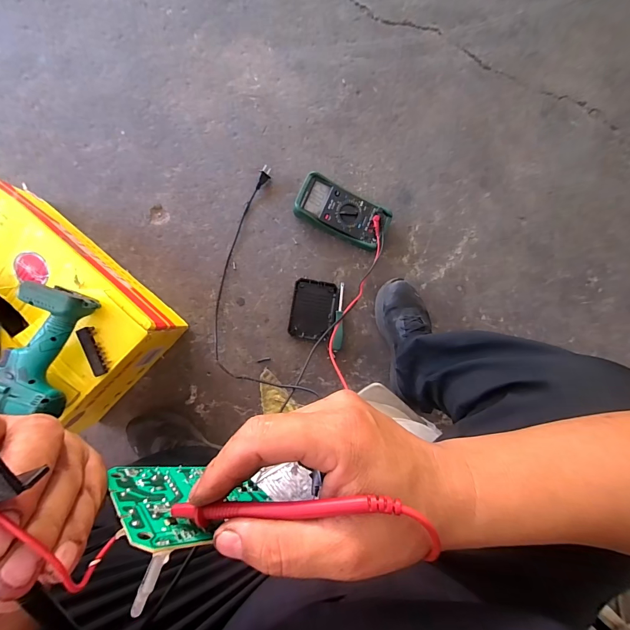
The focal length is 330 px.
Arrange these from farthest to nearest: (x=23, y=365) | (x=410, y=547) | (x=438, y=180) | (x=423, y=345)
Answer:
(x=438, y=180), (x=423, y=345), (x=23, y=365), (x=410, y=547)

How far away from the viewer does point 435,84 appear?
2.526ft

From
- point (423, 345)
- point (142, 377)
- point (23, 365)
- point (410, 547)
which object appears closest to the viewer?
point (410, 547)

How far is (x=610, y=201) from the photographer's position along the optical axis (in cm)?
81.6

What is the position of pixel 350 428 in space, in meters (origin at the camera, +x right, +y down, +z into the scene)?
(0.017, 0.054, 0.159)

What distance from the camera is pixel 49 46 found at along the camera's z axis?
2.263 feet

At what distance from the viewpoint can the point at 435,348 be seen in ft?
1.844

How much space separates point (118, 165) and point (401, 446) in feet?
2.608

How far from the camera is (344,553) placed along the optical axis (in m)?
0.147

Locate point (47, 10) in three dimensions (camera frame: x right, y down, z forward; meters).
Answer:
(-0.552, -0.629, 0.691)

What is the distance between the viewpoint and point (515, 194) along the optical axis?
2.582 feet

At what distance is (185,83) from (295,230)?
0.390 m

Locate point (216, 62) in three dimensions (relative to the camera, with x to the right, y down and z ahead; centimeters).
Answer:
(-21.4, -54.7, 72.6)

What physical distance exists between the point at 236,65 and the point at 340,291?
540 millimetres

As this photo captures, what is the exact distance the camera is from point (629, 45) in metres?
0.837

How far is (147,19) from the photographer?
0.713 metres

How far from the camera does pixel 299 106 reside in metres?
0.737

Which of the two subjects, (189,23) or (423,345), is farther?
(189,23)

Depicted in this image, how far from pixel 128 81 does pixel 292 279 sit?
542 millimetres

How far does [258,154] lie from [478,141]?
507 millimetres

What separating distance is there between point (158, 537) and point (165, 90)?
842mm

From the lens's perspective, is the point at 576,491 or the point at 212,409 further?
the point at 212,409
